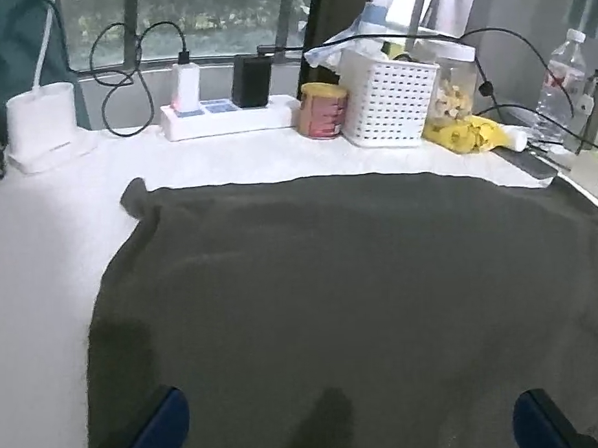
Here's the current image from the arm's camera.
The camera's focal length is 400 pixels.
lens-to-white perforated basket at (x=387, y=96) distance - 421 mm
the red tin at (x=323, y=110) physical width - 55 mm
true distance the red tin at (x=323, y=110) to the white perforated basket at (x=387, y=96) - 78 mm
